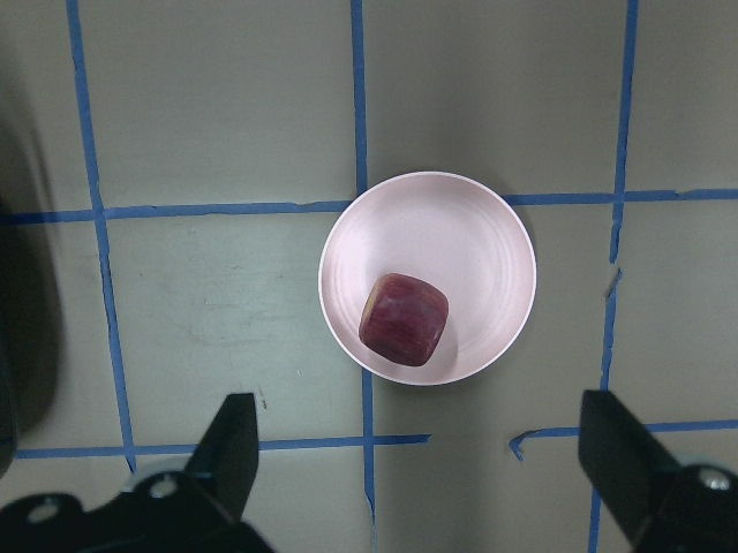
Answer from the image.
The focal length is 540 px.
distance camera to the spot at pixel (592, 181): 20 in.
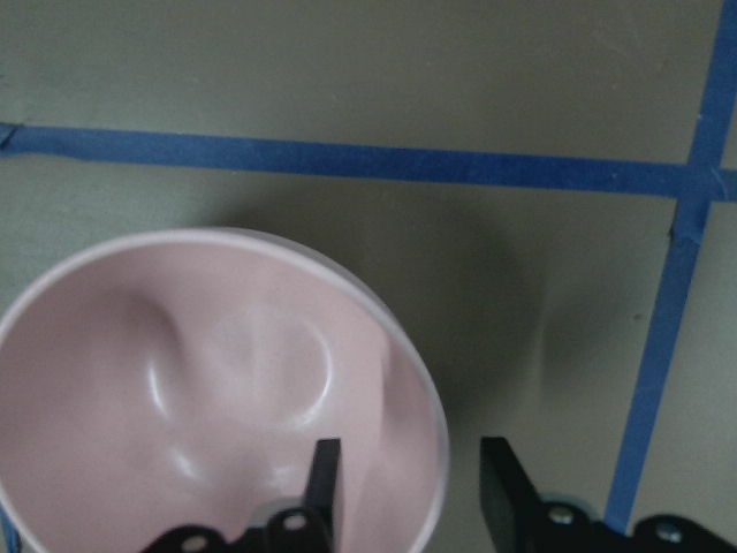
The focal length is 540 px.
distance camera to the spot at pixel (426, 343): 7 in.
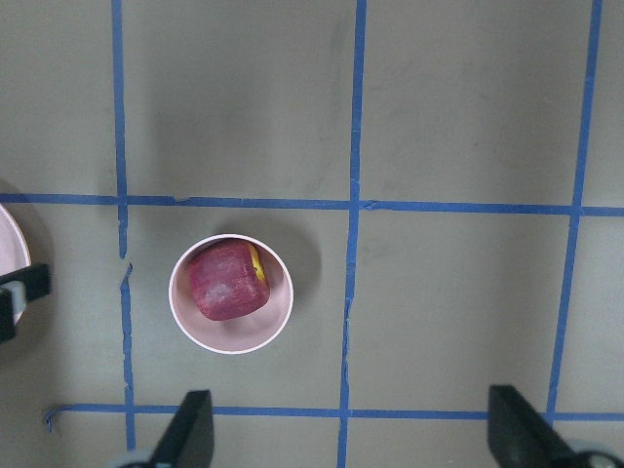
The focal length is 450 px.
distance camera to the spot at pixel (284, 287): 18 in.
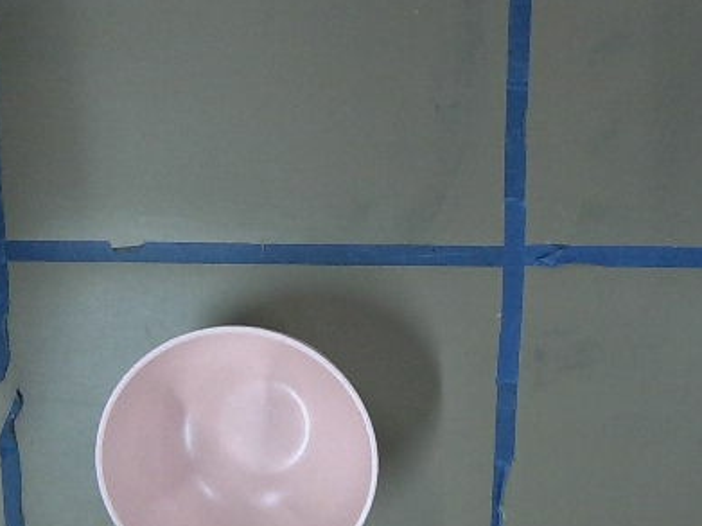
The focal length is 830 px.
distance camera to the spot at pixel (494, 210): 15 in.
